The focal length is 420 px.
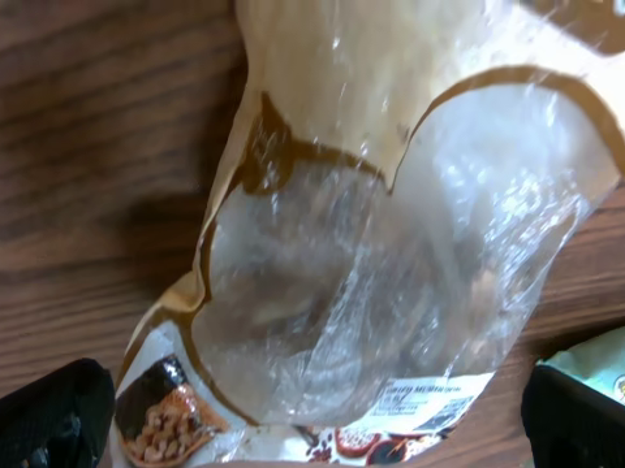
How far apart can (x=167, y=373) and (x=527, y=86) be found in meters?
0.125

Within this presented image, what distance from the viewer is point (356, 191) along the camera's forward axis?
0.302ft

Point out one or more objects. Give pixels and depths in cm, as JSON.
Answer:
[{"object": "bag", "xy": [376, 261], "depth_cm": 10.6}, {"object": "white barcode label", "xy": [422, 393], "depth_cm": 13.3}]

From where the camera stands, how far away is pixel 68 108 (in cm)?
11.3

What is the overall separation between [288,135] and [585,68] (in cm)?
7.8

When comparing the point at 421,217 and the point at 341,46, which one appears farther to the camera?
the point at 421,217

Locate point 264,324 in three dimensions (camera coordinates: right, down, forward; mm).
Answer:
(-13, 24, 113)

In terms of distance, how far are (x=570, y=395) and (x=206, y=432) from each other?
0.104 metres

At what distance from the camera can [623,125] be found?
118mm

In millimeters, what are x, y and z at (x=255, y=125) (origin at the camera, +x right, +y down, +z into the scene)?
(-12, -23, 91)

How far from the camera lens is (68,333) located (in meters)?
0.148

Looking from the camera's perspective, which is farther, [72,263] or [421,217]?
[72,263]

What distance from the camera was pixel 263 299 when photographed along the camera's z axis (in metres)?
0.110

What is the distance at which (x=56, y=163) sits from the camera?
11.9 cm

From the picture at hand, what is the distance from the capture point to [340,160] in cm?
8.9

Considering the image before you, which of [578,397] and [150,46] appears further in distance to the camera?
[150,46]

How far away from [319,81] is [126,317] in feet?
0.360

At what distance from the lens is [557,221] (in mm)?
126
